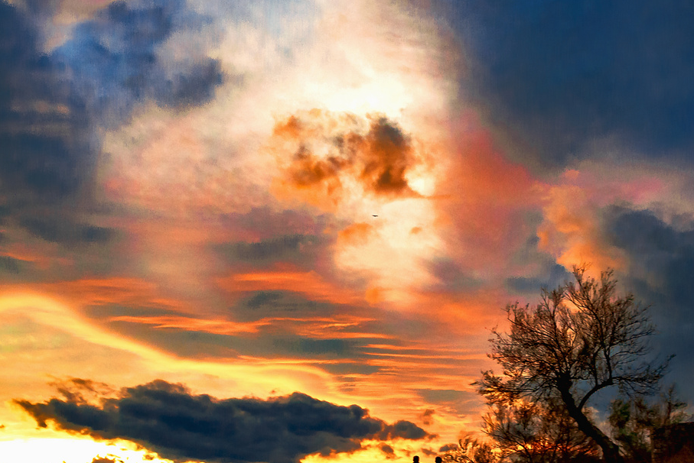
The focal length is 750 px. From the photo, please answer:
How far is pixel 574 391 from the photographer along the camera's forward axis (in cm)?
3872

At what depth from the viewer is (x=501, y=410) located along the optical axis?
44853 mm

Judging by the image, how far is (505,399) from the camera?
4053 cm

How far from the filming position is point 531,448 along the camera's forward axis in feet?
144

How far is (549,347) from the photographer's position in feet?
128

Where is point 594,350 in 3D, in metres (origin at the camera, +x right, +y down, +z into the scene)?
(12.72, 6.14, 38.71)

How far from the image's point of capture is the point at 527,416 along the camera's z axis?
4413 centimetres

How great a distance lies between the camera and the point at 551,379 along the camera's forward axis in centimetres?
3868

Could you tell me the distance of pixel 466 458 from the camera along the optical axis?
46.6 m

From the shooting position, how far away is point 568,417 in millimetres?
41907
